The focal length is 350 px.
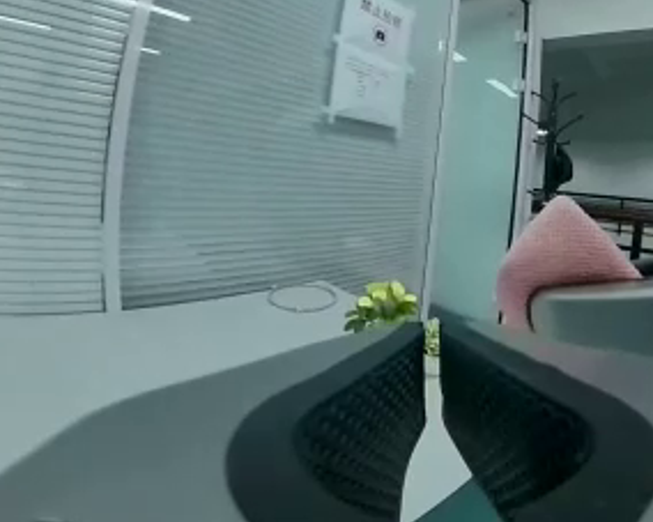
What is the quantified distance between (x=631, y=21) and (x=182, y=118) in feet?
7.910

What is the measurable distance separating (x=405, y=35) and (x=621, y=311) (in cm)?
118.8

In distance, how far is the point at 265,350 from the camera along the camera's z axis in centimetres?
67.6

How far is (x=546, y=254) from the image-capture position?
14.1 centimetres

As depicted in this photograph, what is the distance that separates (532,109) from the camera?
168.2cm

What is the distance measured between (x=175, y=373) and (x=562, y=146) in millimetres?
2031

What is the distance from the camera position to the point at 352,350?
10.0 cm

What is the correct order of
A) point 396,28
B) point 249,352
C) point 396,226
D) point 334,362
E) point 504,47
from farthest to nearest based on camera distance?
point 504,47 > point 396,226 > point 396,28 > point 249,352 > point 334,362

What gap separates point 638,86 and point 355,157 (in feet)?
11.393

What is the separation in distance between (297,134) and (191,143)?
0.278m

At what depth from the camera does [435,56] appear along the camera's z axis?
1.108 meters

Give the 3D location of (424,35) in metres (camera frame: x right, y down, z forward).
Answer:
(0.329, -0.816, 1.049)

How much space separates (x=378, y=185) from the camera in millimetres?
1123

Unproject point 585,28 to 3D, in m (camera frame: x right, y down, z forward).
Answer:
(1.582, -1.394, 1.421)

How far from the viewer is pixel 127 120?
2.141 feet

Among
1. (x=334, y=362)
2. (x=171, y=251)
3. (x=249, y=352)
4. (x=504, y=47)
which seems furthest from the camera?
(x=504, y=47)

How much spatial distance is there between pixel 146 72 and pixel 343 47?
21.24 inches

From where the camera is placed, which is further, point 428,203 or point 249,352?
point 428,203

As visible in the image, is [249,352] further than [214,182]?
No

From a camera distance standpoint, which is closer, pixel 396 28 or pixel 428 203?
pixel 396 28

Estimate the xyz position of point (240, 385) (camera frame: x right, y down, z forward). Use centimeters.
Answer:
(-2.1, 2.9, 8.6)

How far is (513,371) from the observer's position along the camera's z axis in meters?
0.080

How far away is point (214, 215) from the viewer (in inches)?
33.10
